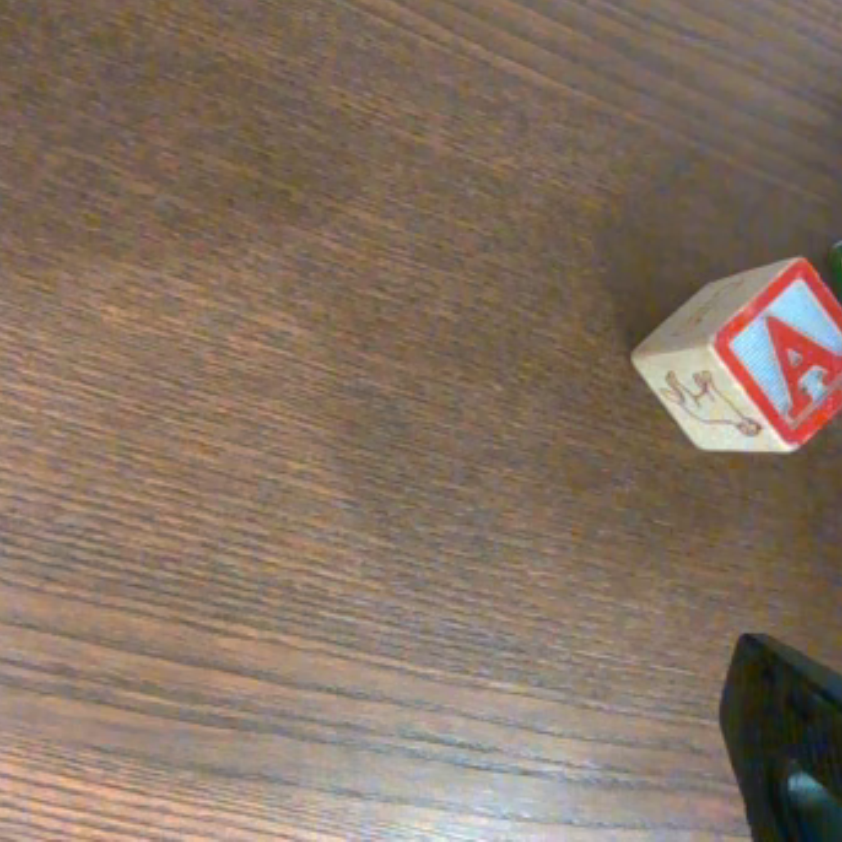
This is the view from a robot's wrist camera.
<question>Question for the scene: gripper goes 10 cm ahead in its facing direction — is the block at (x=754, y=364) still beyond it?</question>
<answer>Nope.</answer>
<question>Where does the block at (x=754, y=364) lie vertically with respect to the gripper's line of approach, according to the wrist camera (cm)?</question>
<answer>up by 0.8</answer>
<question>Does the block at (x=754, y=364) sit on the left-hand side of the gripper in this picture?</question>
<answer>Nope.</answer>
